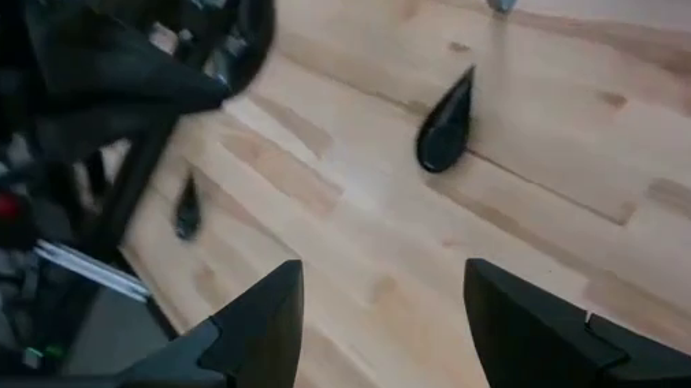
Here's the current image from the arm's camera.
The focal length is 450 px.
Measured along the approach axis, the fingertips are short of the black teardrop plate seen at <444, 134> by 299mm.
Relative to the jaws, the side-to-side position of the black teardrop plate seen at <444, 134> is 71mm right.
